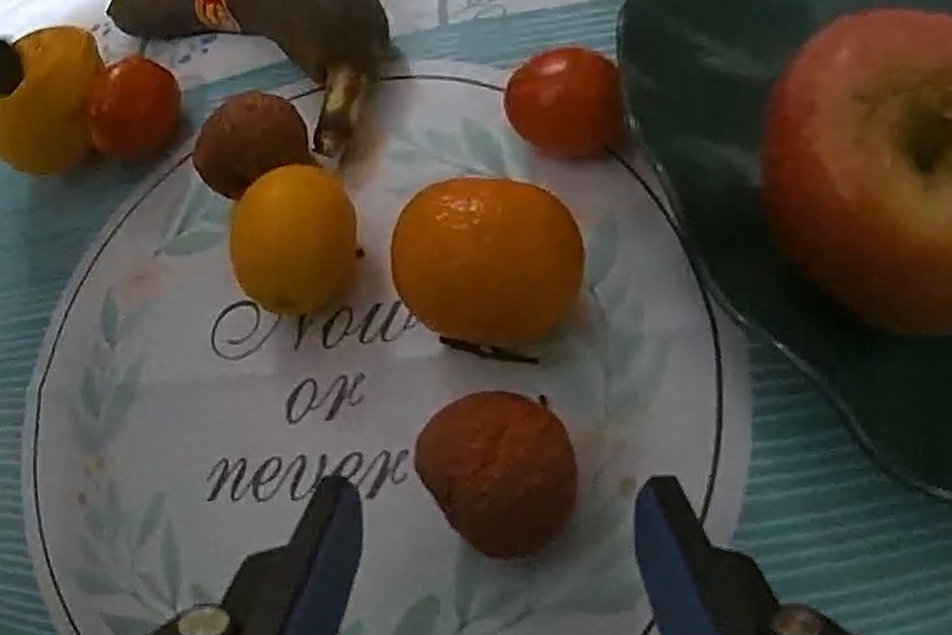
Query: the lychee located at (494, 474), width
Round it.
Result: 3 centimetres
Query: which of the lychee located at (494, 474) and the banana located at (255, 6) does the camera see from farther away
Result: the banana
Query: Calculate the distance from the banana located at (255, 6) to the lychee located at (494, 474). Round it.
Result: 17 centimetres
